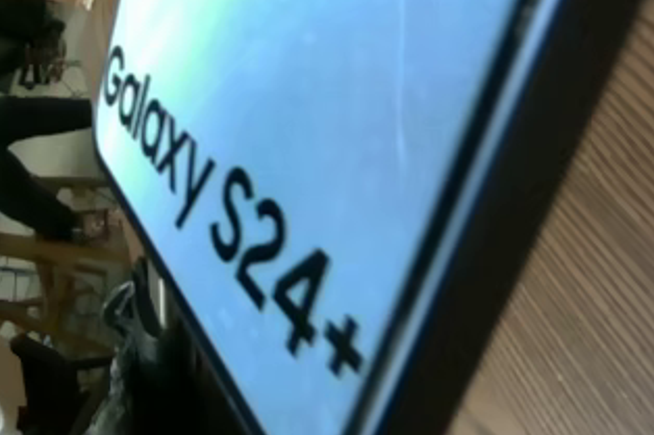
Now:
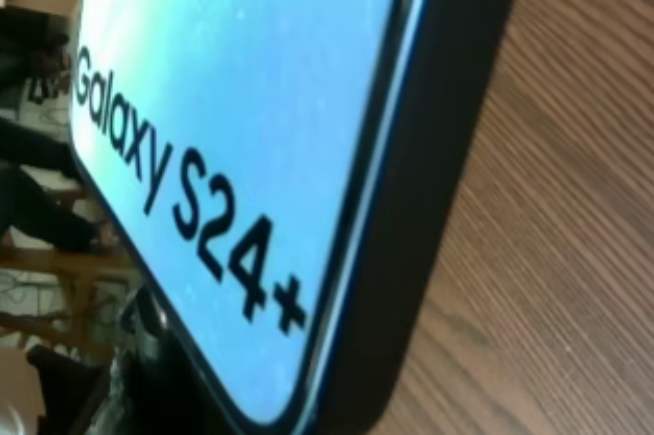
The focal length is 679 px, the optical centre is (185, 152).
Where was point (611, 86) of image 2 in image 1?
[623, 119]
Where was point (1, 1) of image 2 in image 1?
out of view
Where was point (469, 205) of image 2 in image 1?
hidden
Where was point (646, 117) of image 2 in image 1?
out of view
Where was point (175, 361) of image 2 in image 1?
on the gripper
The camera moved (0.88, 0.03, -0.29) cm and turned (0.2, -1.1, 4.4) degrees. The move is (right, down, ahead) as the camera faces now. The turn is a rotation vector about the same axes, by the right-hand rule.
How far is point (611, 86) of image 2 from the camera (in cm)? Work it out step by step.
In image 1: (623, 119)
Lens distortion: small
Without the rotation = (623, 119) rotated by (-0.2, 1.1, -4.4) degrees = (638, 87)
Shift in x = 638 − 611 = 27 px
Pixels from centre = 638 − 185 = 453 px
Depth = (focal length × move right − pixels from centre × move ahead) ÷ shift = (679 × 0.88 − 453 × (-0.29)) ÷ 27 = (597.52 − (-131.37)) ÷ 27 = 728.89 ÷ 27 = 27.0 cm
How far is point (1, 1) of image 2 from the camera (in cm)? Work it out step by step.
In image 1: out of view, so can't triangulate
Estimated depth ≈ 83.6 cm
